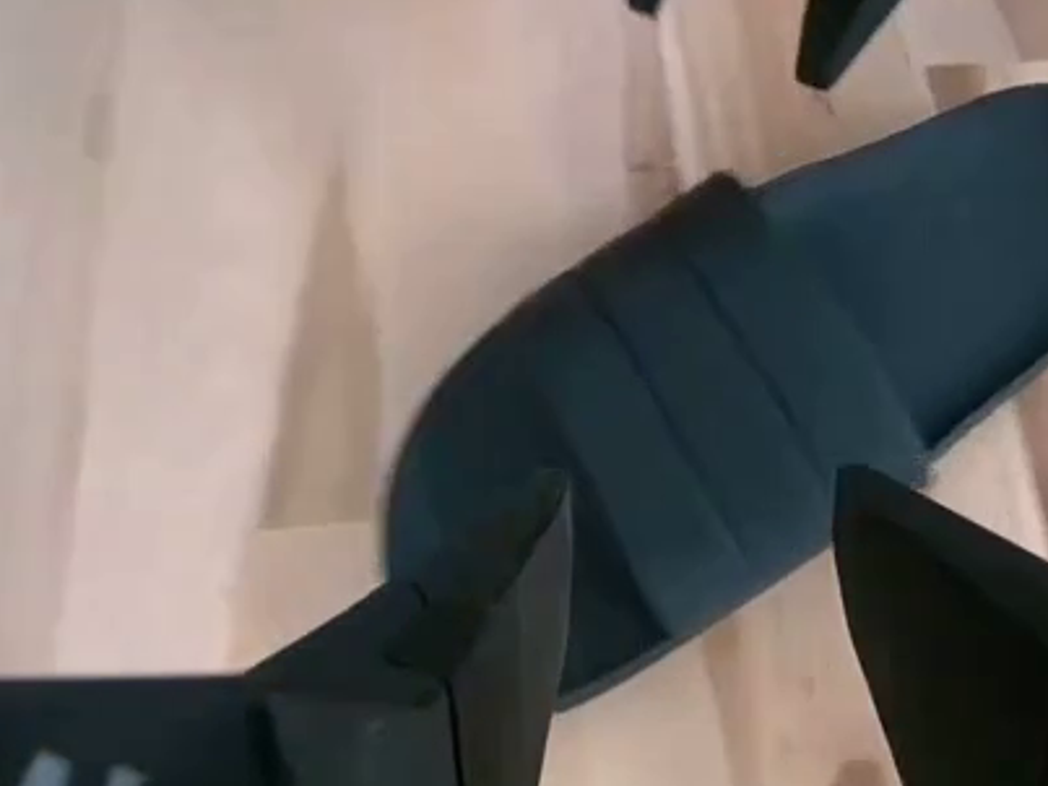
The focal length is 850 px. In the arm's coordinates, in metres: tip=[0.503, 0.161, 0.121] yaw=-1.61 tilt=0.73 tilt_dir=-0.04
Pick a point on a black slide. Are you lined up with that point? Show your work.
Black slide: at (802, 329)
Where the gripper would land if lowered vertically: (683, 570)
Gap right in the image ≈ 0.026 m
Gap up in the image ≈ 0.050 m
Image right, in the arm's axes = (cos(yaw), sin(yaw)) = (cos(-1.61), sin(-1.61)) = (-0.039, -0.999)
Image up, in the arm's axes = (-sin(yaw), cos(yaw)) = (0.999, -0.039)
Move = gap right × image right + gap up × image up = 0.026 × (-0.039, -0.999) + 0.050 × (0.999, -0.039) = (0.049, -0.028) m
Goal = tip + move = (0.503, 0.161) + (0.049, -0.028) = (0.552, 0.133) m
Distance to move = √(0.049² + (-0.028)²) = 0.056 m
Lined up (within 0.02 m)? 0.056 ≥ 0.02, so no
